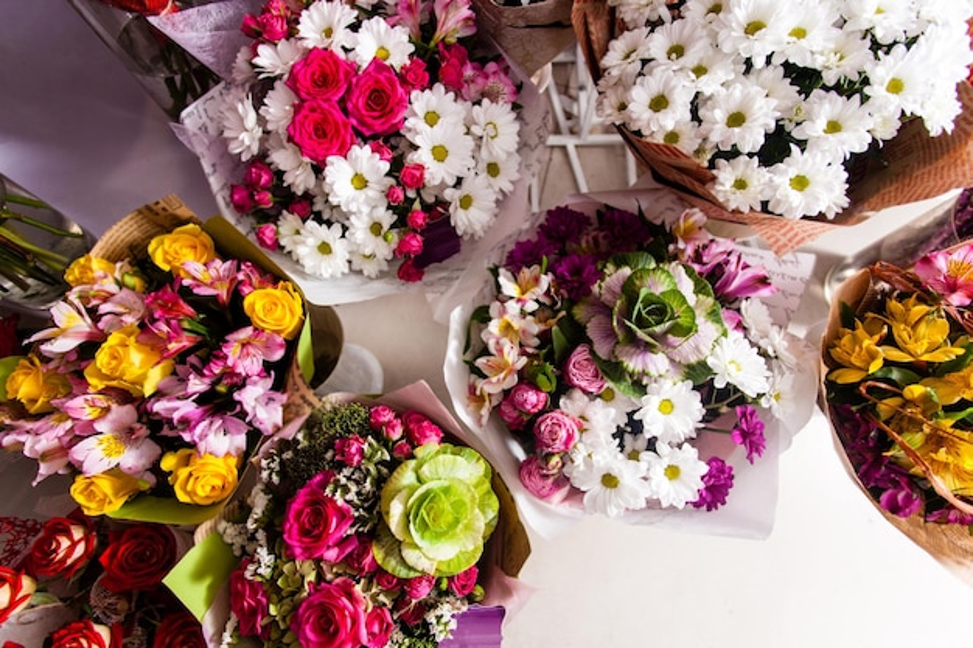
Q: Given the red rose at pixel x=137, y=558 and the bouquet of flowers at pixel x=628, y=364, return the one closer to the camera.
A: The bouquet of flowers.
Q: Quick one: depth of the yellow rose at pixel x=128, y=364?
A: About 63.3 cm.
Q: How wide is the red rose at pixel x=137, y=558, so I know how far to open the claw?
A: About 7.0 cm.
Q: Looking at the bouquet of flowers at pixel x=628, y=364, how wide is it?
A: About 28.5 cm.
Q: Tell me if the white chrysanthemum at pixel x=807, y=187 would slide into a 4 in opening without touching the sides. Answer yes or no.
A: Yes.
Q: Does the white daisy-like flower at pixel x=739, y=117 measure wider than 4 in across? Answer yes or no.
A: No.
